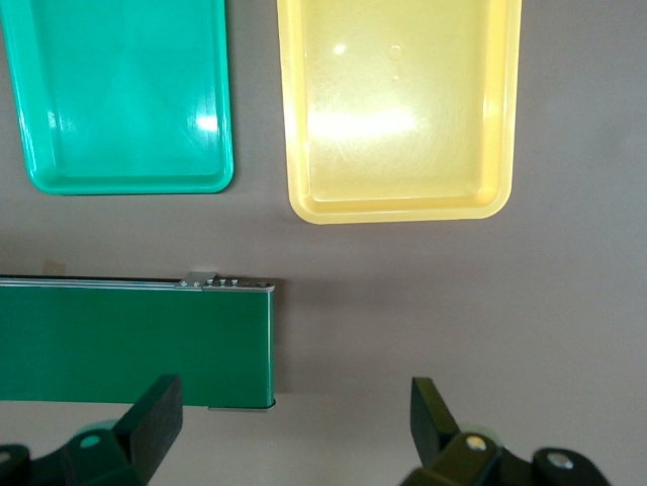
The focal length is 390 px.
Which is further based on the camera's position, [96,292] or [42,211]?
[42,211]

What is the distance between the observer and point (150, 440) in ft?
0.401

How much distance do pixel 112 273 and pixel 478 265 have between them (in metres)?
0.484

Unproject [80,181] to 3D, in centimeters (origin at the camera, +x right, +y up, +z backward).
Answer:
(-30.8, 7.9, -48.6)

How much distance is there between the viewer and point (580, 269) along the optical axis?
506mm

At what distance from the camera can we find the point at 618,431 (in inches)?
21.79

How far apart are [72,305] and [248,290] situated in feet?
0.690

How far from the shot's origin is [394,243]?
0.503m

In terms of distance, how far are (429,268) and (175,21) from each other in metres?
0.430

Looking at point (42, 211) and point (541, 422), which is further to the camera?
point (541, 422)

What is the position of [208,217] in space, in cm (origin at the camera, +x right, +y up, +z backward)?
(-15.0, 3.5, -50.1)

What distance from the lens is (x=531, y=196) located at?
48.8 centimetres

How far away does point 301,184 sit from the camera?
18.64 inches

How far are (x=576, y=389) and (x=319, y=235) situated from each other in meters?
0.419

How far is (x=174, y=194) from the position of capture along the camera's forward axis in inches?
19.54

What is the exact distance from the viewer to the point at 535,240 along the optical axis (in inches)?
19.65

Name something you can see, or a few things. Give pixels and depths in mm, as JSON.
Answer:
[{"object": "belt", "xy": [121, 340], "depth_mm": 465}, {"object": "yellow tray", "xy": [399, 112], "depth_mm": 471}]

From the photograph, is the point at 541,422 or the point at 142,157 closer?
the point at 142,157
